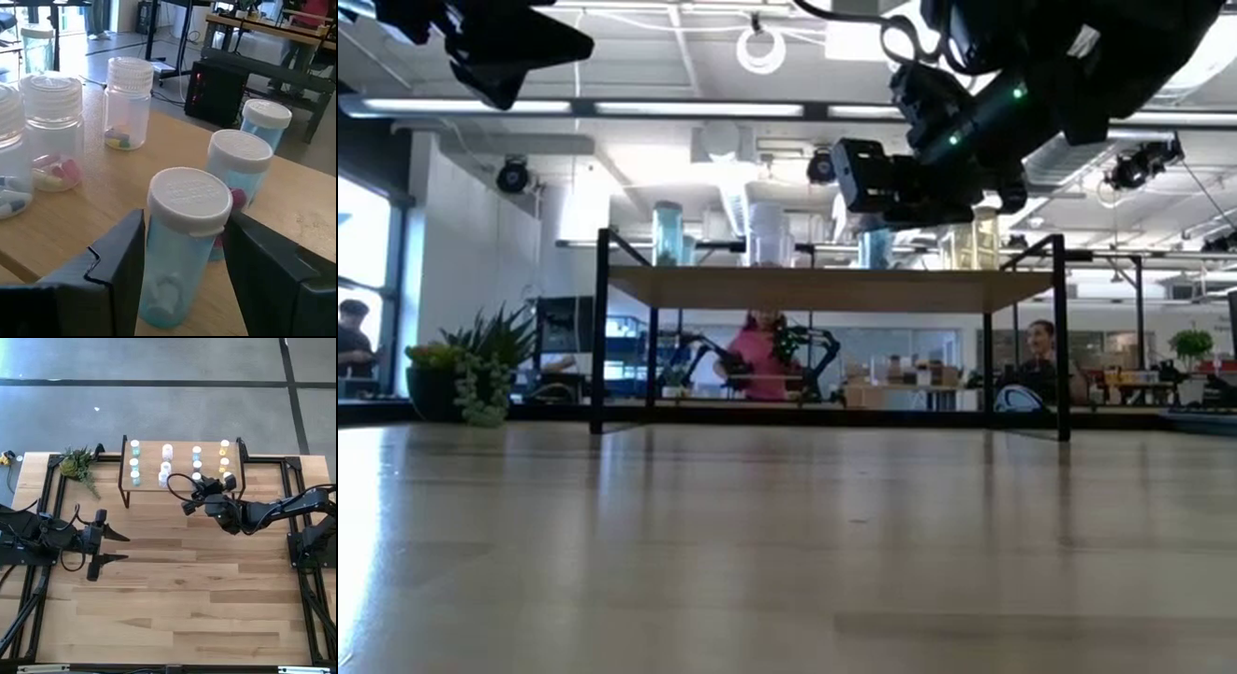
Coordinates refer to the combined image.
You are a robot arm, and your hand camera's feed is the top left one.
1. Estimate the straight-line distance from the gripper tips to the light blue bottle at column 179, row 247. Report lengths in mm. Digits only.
17
